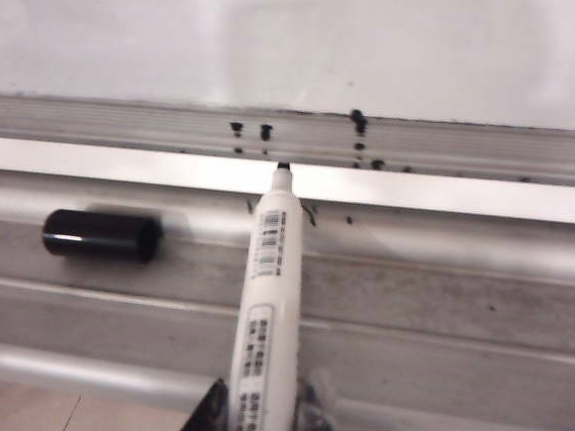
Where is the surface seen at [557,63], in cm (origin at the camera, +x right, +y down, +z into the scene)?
(7.0, -3.9, 11.8)

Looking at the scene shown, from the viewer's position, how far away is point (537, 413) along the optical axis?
11.3cm

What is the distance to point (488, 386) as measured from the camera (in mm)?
119

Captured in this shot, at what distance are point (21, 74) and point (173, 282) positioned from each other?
0.084m

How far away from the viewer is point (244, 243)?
0.510 feet

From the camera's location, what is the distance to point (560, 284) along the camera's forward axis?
13.9 centimetres

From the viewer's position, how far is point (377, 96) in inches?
5.32

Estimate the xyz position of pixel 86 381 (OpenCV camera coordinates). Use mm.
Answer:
(-53, 44, 123)

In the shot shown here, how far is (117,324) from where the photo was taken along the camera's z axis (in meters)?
0.138

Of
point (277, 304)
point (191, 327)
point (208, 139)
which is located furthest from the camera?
point (208, 139)

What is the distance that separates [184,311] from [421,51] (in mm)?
100

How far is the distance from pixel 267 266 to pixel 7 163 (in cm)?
12.1

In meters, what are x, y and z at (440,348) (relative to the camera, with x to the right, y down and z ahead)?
(0.043, 0.037, 0.127)

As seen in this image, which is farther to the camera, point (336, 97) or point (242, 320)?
point (336, 97)

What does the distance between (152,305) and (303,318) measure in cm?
4.6

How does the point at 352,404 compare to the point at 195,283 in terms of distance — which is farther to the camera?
the point at 195,283

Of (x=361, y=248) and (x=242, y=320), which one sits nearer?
(x=242, y=320)

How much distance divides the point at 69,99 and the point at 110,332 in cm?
7.9

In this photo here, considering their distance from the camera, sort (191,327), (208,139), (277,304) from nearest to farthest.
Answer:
(277,304)
(191,327)
(208,139)

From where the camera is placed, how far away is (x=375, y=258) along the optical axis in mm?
149

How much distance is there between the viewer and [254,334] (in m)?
0.102

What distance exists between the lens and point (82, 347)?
0.132m

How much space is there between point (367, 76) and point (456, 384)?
8.8 centimetres
